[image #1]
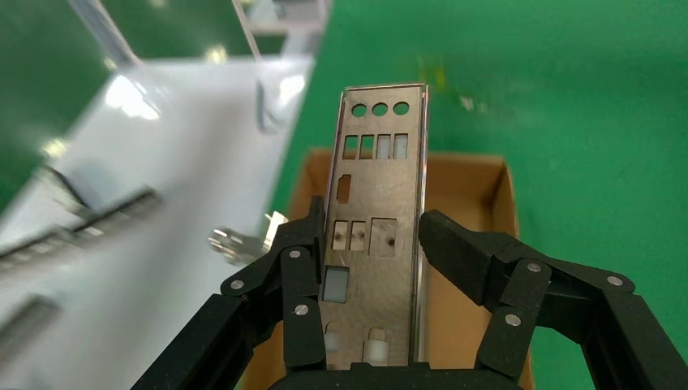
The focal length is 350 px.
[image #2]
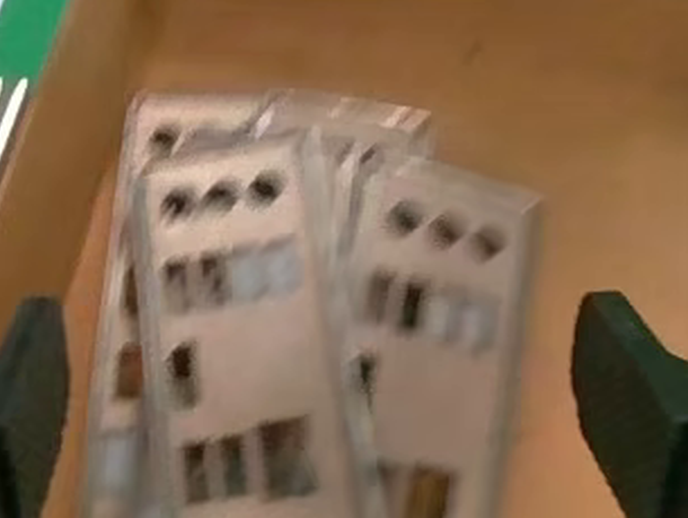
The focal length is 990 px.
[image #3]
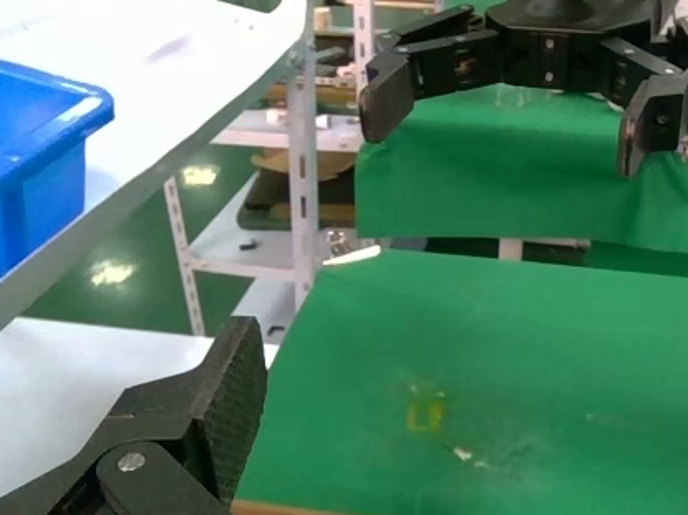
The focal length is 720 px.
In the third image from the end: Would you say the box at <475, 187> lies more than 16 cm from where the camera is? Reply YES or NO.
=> YES
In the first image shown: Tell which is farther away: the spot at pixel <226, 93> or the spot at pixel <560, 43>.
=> the spot at pixel <226, 93>
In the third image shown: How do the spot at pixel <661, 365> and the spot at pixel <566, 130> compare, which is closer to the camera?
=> the spot at pixel <661, 365>
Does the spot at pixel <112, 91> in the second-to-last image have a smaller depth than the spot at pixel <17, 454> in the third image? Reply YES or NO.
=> YES
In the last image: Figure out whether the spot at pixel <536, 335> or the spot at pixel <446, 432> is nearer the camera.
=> the spot at pixel <446, 432>
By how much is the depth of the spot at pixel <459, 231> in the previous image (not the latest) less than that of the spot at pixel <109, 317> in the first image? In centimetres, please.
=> 20.0 cm
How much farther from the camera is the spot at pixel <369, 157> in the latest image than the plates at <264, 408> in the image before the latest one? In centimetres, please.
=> 113.1 cm
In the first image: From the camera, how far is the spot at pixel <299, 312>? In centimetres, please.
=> 9.5 cm
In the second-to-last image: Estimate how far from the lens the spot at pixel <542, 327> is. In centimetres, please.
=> 25.4 cm
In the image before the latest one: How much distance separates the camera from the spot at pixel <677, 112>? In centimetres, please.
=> 27.9 cm
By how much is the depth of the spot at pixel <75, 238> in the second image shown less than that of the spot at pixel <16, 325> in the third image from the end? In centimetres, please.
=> 20.1 cm
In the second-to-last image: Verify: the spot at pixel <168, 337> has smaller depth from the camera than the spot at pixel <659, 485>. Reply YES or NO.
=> NO
